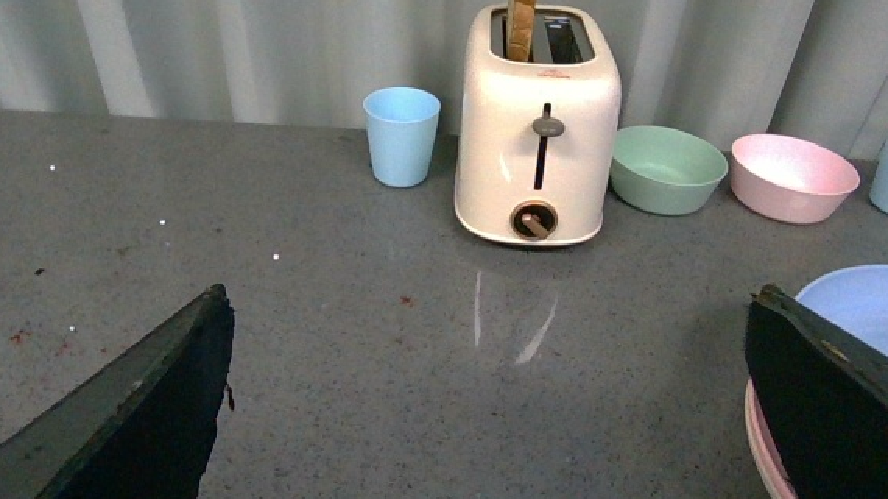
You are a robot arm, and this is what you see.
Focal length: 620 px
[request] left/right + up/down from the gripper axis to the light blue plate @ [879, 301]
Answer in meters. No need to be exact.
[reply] Right: 0.30 meters / down: 0.21 meters.
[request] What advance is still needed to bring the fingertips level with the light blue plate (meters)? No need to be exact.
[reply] Around 0.24 meters.
